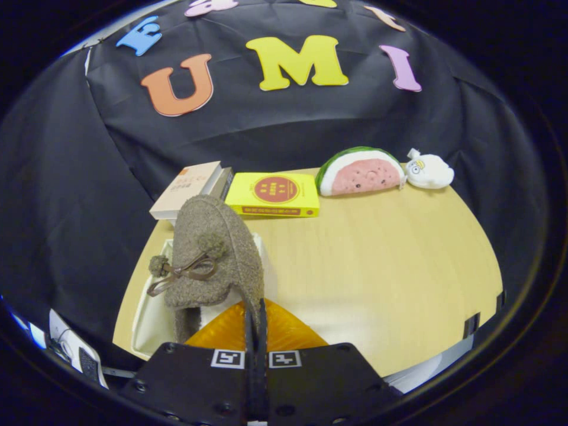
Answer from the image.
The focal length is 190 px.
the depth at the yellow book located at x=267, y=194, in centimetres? Roughly 54.8 centimetres.
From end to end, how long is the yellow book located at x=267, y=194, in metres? close to 0.266 metres
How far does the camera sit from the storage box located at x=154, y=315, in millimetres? Looks like 245 millimetres.
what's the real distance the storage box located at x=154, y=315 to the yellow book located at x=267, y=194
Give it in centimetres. They're about 45.3 centimetres apart.
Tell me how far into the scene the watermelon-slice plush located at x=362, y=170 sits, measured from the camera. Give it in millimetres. The camera is 499 millimetres from the watermelon-slice plush located at x=362, y=170.
